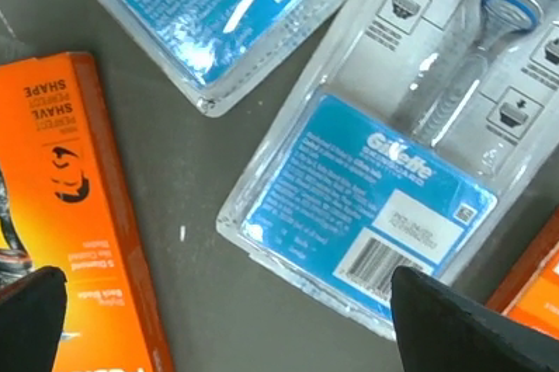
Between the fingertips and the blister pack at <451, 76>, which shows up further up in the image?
the blister pack at <451, 76>
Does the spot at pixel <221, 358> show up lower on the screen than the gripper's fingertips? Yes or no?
yes
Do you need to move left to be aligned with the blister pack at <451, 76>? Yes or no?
no
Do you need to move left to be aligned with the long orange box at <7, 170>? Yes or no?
yes
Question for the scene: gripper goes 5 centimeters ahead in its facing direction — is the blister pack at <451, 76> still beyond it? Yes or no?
yes
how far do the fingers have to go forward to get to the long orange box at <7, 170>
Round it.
9 centimeters
